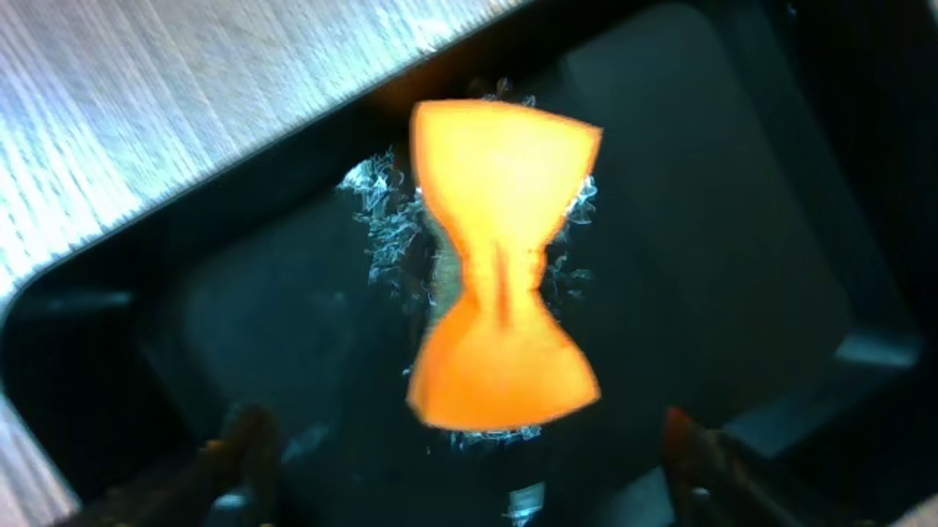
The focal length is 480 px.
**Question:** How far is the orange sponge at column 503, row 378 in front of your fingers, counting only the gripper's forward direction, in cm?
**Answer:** Roughly 3.4cm.

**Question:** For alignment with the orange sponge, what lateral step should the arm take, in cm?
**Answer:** My estimate is 1.0cm right.

